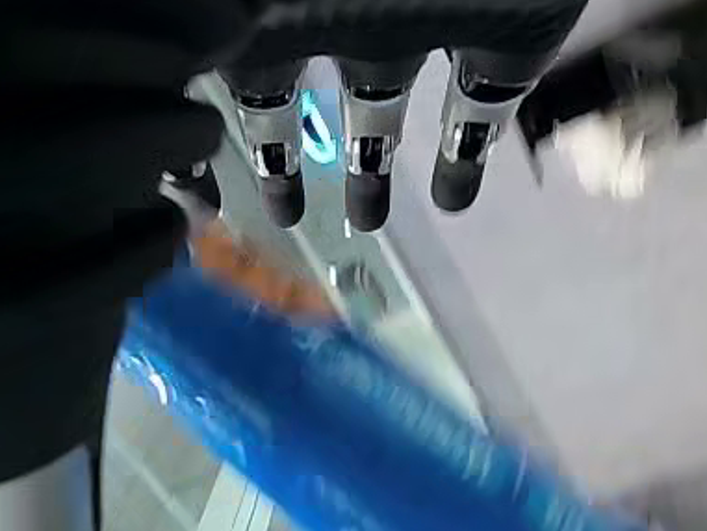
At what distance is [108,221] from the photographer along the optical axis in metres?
0.060

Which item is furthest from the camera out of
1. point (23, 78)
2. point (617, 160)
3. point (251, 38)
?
point (617, 160)

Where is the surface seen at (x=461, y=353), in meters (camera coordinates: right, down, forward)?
(0.105, 0.088, 0.573)

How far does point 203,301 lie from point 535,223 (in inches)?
16.69

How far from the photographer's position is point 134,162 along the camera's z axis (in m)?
0.061

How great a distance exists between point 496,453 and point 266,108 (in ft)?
0.310

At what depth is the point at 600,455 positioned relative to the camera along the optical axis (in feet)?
1.956

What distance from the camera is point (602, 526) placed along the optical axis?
0.351ft

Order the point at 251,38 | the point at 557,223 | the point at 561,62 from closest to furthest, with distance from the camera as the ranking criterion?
the point at 251,38 → the point at 561,62 → the point at 557,223

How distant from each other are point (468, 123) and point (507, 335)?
1.390ft

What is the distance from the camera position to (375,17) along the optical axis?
0.301 ft

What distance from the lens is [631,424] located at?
57.4cm

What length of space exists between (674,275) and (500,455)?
458mm

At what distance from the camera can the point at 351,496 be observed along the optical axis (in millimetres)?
114

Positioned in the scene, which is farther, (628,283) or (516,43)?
(628,283)

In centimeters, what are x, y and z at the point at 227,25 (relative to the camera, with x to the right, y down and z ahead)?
(-1.4, -2.6, 6.8)

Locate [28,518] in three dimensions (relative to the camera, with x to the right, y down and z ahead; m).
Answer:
(-0.039, 0.030, 0.065)

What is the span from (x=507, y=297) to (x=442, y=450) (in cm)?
44.3

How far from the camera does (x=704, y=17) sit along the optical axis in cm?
37.3

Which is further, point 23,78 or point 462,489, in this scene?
point 462,489

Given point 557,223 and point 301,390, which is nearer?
point 301,390

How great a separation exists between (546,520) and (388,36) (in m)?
0.089

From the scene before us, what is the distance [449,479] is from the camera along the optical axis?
0.112 m
